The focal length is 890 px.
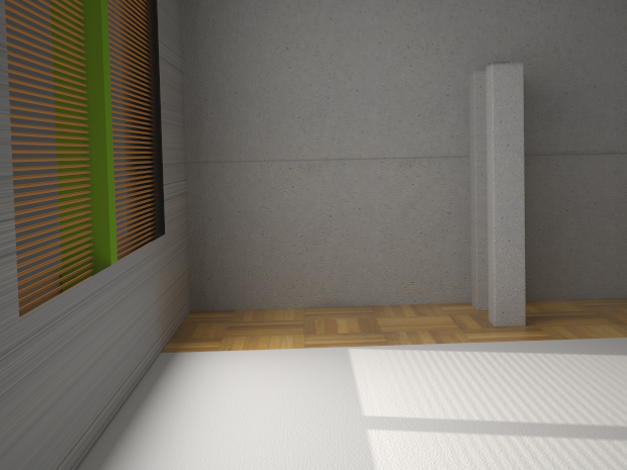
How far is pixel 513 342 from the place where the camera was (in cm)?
524

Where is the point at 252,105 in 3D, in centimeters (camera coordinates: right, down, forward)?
(-44, -94, 650)

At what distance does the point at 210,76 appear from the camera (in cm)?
647

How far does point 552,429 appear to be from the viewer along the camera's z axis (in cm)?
361

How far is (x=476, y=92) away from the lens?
6.15 meters

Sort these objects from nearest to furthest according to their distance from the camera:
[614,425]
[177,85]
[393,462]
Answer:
[393,462] < [614,425] < [177,85]

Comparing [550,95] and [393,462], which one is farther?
[550,95]

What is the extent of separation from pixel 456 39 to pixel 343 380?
3.06 meters

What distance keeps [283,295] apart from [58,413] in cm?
359

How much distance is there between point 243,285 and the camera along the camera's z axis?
6.61 metres

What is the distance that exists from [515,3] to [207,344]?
332 cm

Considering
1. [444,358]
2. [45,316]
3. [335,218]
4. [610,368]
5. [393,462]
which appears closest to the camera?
[45,316]

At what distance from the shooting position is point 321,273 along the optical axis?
6611 mm

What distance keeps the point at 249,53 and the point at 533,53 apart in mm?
2082

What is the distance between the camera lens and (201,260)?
6.59 metres

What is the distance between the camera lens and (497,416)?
3.79 metres

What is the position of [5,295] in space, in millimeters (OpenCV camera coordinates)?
(-871, 171, 2584)

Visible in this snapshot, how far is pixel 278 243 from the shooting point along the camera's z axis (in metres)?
6.59

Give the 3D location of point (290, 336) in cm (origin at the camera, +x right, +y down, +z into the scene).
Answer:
(-14, 63, 562)

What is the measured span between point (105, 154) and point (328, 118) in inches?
111

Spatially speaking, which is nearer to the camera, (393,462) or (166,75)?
(393,462)

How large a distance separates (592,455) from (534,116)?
3.70 metres

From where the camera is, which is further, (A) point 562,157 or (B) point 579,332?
(A) point 562,157
